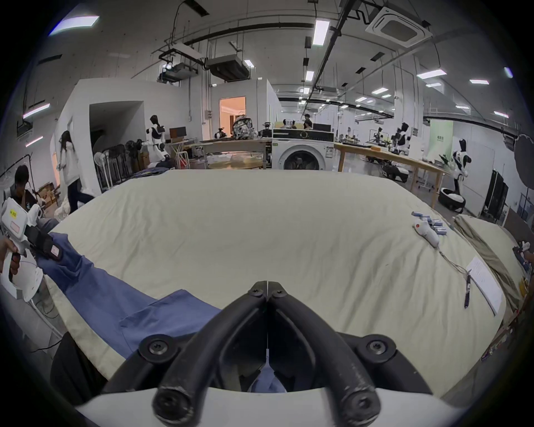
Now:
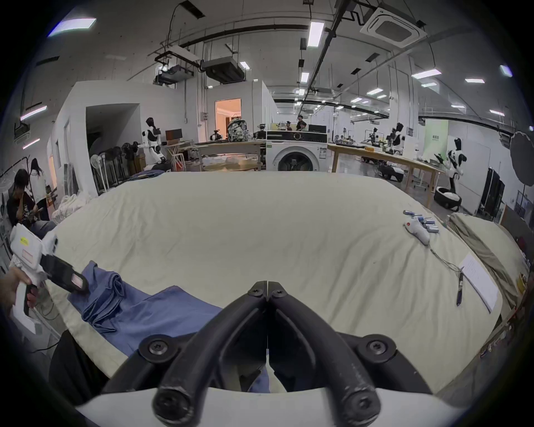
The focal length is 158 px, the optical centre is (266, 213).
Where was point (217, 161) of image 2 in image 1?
[221, 159]
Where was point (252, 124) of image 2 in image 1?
[257, 122]
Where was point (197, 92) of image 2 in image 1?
[201, 90]
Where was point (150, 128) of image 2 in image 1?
[154, 126]
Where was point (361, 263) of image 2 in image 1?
[374, 266]
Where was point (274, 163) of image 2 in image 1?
[280, 161]
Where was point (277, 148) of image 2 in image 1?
[283, 146]
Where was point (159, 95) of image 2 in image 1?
[163, 93]
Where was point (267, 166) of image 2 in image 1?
[273, 164]
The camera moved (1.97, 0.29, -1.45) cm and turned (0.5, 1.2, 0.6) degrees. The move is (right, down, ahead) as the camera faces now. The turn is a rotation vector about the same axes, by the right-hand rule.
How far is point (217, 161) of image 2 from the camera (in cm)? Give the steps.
In image 1: (221, 159)
Lens distortion: small
Without the rotation = (221, 159) rotated by (-0.5, -1.2, -0.6) degrees = (217, 161)
Shift in x = 217 - 217 = 0 px, too small to triangulate
Estimated depth ~ 205.4 cm
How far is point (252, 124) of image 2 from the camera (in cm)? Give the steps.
In image 1: (257, 122)
Lens distortion: too large to triangulate
Estimated depth ~ 555.9 cm
